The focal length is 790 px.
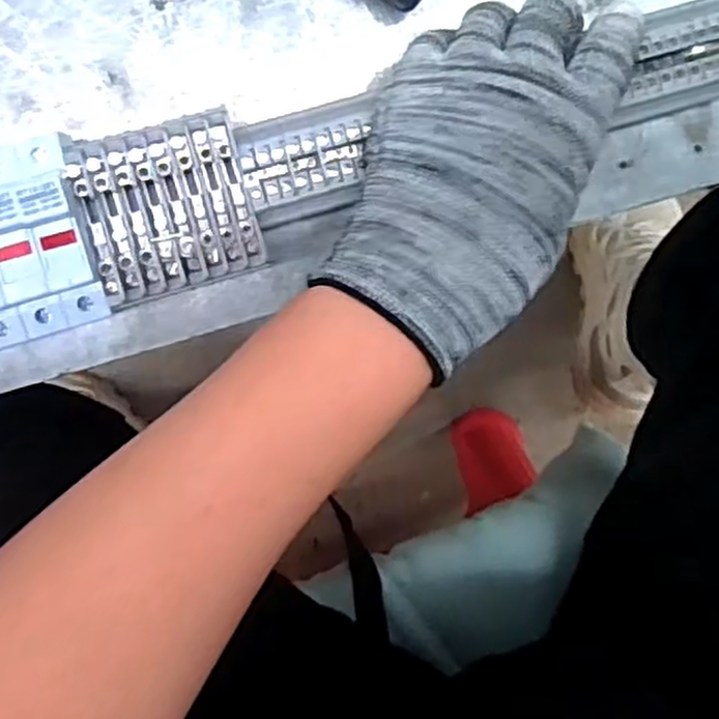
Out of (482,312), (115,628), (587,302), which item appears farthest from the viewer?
(587,302)

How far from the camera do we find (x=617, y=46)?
28.4cm

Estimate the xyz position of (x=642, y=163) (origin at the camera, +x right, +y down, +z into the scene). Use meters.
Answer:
(0.135, -0.095, 0.381)

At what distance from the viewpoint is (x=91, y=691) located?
9.93 inches

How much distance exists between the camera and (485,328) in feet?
0.931

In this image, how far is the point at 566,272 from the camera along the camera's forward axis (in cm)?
81.6

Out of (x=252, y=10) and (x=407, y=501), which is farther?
(x=407, y=501)

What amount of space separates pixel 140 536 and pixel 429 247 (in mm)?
133

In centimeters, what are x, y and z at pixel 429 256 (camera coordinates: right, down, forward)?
(2.4, -3.6, 27.2)

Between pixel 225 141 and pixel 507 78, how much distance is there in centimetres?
11.1

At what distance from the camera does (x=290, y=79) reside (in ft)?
1.140

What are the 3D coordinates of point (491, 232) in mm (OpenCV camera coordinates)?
(45, -44, 273)

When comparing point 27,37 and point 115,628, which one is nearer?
point 115,628

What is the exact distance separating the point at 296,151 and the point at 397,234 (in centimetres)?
6.4

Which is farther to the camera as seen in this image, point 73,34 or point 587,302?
point 587,302

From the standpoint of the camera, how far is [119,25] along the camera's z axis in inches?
12.93

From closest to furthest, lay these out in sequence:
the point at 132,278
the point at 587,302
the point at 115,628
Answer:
the point at 115,628, the point at 132,278, the point at 587,302

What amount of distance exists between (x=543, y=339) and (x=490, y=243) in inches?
22.36

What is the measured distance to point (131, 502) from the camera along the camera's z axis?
0.859ft

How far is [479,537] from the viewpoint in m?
0.532

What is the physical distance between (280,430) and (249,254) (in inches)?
3.30

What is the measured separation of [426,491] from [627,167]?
1.804ft

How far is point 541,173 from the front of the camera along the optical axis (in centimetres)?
27.3
